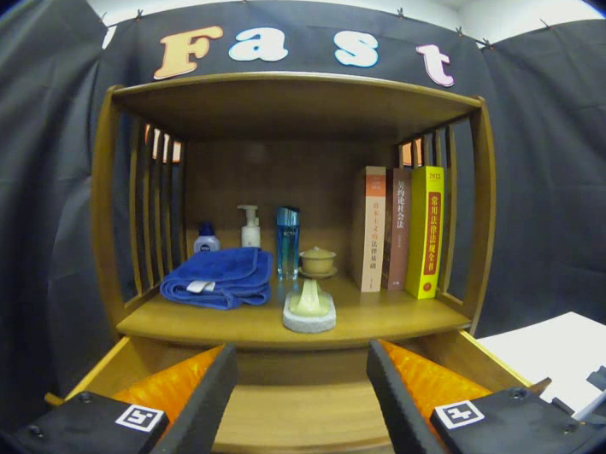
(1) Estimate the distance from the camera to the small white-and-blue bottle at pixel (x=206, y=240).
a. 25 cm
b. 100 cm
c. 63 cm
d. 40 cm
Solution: c
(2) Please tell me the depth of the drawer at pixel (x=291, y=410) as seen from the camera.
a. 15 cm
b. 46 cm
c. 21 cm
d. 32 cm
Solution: d
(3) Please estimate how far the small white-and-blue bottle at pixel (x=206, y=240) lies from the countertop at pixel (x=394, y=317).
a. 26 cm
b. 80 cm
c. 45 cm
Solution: c
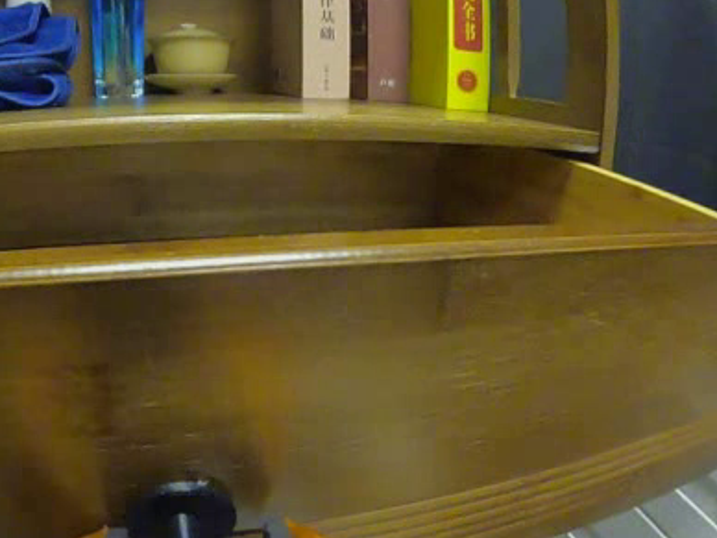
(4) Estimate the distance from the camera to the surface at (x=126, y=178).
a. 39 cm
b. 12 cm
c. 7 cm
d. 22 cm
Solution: a
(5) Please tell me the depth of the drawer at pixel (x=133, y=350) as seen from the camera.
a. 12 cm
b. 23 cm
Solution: a
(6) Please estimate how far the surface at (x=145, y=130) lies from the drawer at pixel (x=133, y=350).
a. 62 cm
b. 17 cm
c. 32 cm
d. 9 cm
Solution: b
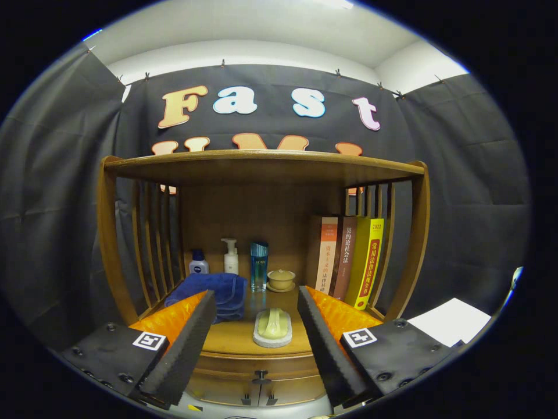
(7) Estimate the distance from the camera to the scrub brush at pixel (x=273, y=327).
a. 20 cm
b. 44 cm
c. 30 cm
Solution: c
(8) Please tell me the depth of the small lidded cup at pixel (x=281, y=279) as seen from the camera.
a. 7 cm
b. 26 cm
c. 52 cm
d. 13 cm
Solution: c
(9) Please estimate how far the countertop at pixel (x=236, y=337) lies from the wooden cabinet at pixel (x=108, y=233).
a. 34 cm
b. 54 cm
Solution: a
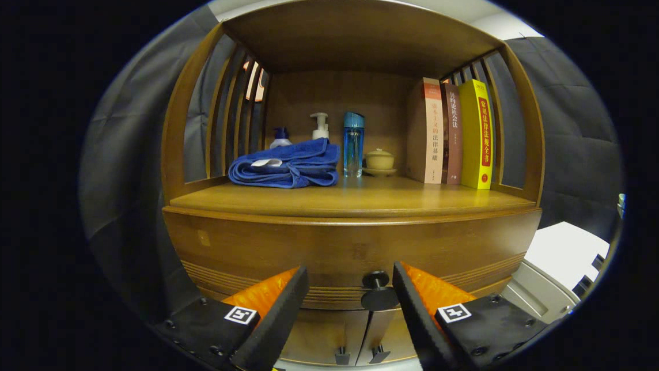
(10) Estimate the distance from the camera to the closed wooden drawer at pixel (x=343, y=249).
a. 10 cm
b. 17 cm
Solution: b
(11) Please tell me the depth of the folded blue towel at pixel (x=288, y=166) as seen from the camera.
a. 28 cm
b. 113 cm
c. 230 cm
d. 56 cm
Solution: a
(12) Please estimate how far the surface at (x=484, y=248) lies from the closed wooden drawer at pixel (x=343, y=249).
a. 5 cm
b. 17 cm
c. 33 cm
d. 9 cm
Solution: b
